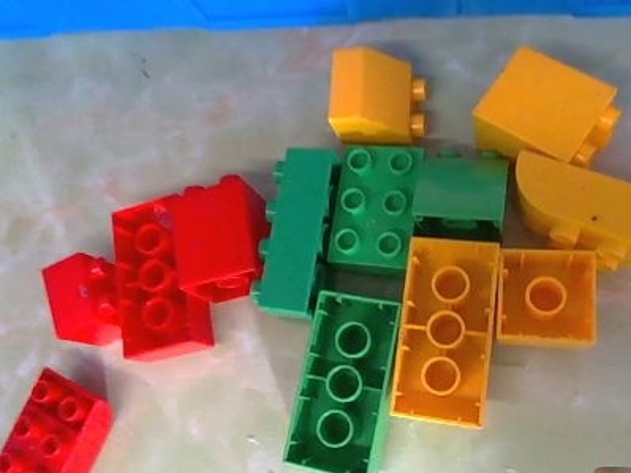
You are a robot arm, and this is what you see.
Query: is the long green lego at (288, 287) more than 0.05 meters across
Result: no
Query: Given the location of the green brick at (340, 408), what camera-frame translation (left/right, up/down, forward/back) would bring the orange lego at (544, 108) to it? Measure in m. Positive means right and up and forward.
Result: -0.071, -0.107, 0.010
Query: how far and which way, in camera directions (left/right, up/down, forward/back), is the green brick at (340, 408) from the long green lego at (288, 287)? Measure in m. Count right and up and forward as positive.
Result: 0.019, -0.044, 0.000
